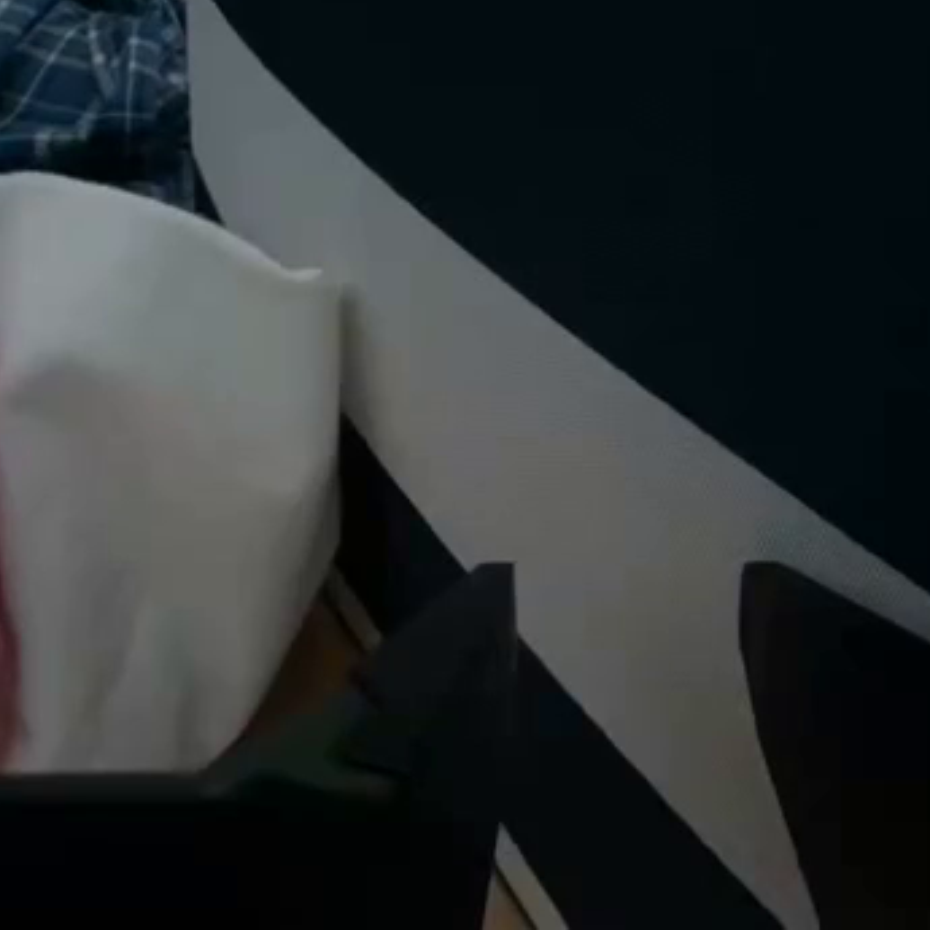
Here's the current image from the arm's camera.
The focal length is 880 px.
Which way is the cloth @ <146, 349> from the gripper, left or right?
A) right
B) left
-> B
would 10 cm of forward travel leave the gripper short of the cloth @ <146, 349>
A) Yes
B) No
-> B
